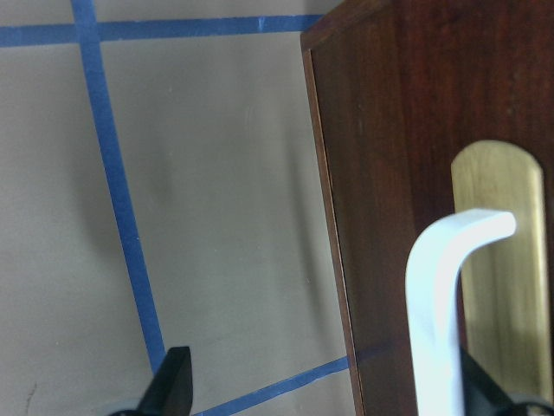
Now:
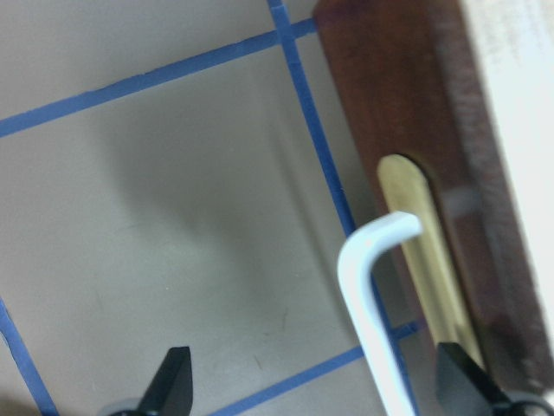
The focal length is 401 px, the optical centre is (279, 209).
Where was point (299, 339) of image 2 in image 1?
out of view
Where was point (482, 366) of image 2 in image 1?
on the gripper
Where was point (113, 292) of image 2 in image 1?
out of view
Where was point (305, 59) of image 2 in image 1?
[112, 70]
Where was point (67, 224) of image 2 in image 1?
out of view
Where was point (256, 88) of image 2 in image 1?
[36, 92]
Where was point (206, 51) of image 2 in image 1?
out of view
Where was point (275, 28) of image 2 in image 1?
[77, 22]
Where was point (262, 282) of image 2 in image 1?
[3, 347]
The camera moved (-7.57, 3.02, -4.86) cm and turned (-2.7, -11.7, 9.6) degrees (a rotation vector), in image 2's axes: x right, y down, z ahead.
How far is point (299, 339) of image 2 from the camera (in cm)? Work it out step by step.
In image 1: out of view, so can't triangulate
Depth by eye ≈ 30.0 cm
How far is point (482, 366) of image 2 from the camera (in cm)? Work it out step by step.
In image 1: it moves with the camera, so can't triangulate
Depth by eye ≈ 14.9 cm
